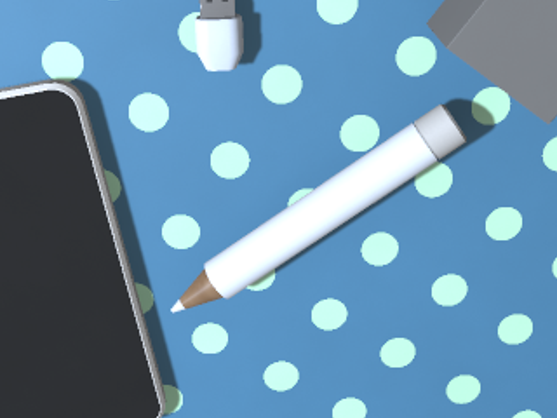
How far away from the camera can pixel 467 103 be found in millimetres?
357

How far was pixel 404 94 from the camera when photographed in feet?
1.163

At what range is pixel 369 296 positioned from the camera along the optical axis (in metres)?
0.389

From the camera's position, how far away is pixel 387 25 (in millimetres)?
343

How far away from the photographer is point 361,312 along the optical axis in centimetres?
39.2

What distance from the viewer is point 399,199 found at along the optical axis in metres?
0.372
